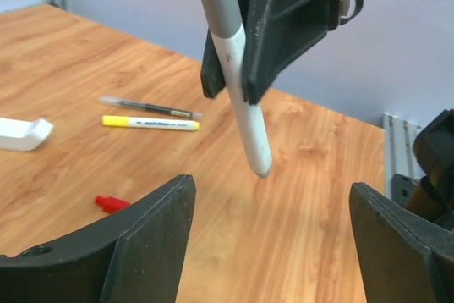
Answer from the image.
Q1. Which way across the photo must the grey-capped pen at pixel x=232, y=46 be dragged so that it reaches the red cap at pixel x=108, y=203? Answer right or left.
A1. left

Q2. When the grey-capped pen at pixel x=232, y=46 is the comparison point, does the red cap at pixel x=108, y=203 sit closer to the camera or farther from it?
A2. farther

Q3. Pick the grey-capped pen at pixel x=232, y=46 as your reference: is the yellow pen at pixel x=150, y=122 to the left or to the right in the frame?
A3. left

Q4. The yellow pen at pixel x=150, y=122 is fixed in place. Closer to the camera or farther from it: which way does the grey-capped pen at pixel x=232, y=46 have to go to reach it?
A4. farther

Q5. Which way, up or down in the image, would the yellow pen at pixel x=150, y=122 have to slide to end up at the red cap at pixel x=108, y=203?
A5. down

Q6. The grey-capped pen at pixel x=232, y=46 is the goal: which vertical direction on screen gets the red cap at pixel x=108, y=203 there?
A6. up

